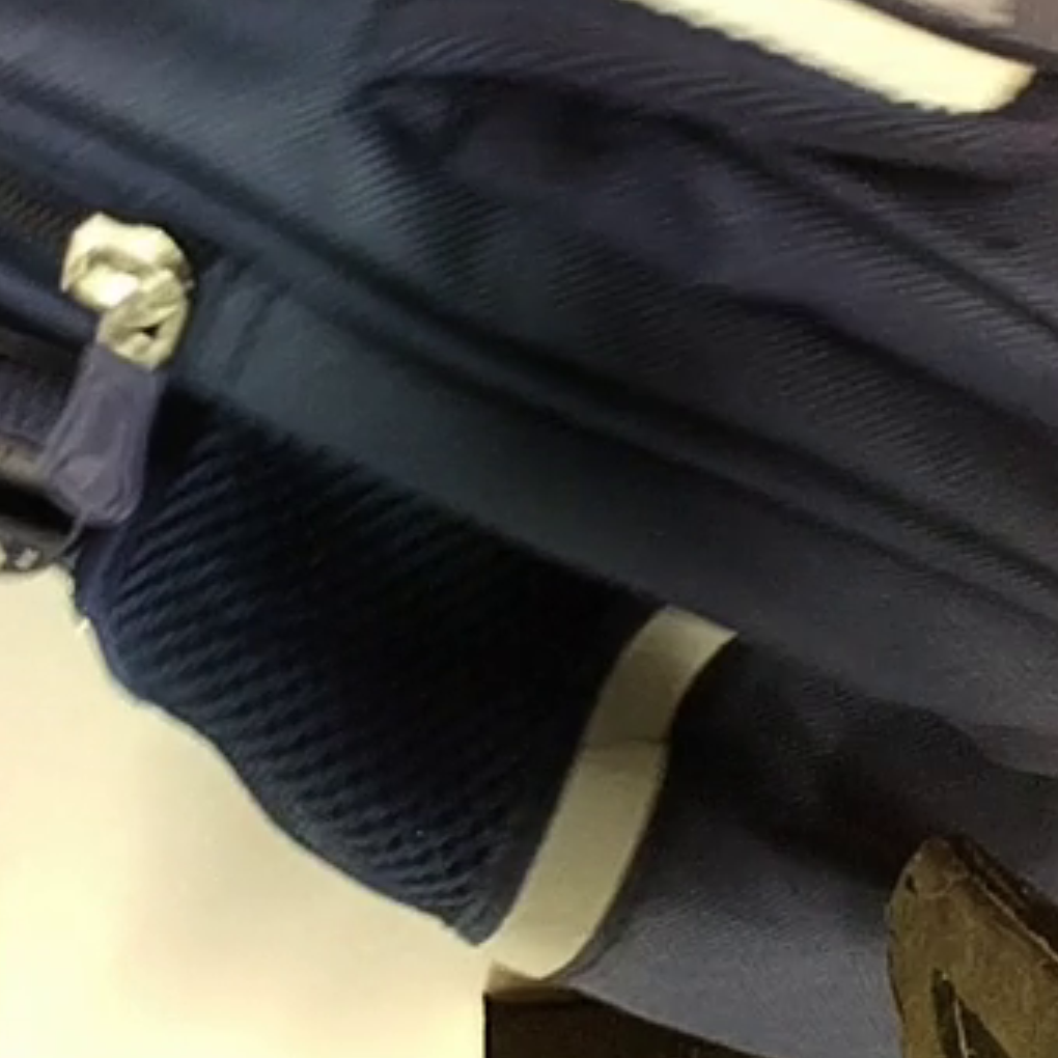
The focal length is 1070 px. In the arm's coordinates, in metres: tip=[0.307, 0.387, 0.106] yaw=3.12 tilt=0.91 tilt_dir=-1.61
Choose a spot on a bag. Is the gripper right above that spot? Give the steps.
Bag: pixel (474, 154)
Spot straight below the gripper: (474, 901)
Offset right in the picture: about -0.001 m
Offset up in the picture: about 0.066 m
Picture right, in the arm's axes = (cos(yaw), sin(yaw)) = (cos(3.12), sin(3.12)) = (-1.000, 0.022)
Picture up, in the arm's axes = (-sin(yaw), cos(yaw)) = (-0.022, -1.000)
Move = offset right * picture right + offset up * picture up = -0.001 * (-1.000, 0.022) + 0.066 * (-0.022, -1.000) = (0.000, -0.066) m
Goal = tip + move = (0.307, 0.387) + (0.000, -0.066) = (0.307, 0.321) m
Length of the move = sqrt(0.000^2 + (-0.066)^2) = 0.066 m
Lined up (within 0.02 m)? 0.066 >= 0.02, so no
